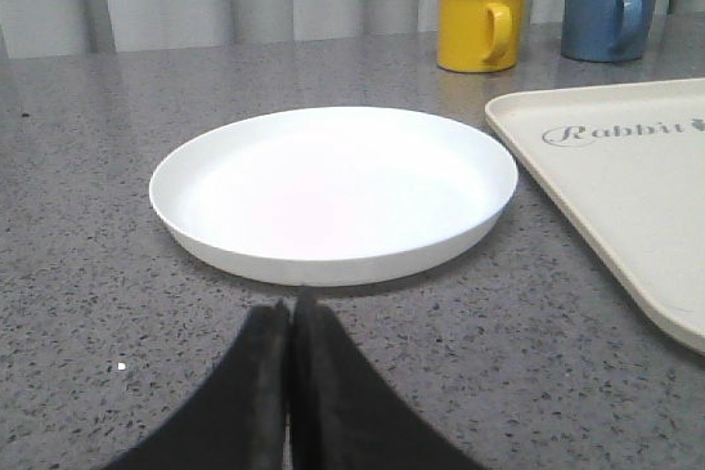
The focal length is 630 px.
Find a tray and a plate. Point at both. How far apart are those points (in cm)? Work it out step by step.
Tray: at (615, 152), depth ~ 36.6 cm
Plate: at (326, 196), depth ~ 34.2 cm
Offset in the image plane ~ 17.0 cm
Depth offset = 36.6 - 34.2 = 2.4 cm
Total distance = sqrt(offset in the image plane**2 + depth offset**2) = sqrt(17.0**2 + 2.4**2) = 17.2 cm
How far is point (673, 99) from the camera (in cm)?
43.3
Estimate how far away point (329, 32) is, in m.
0.702
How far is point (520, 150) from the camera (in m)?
0.351
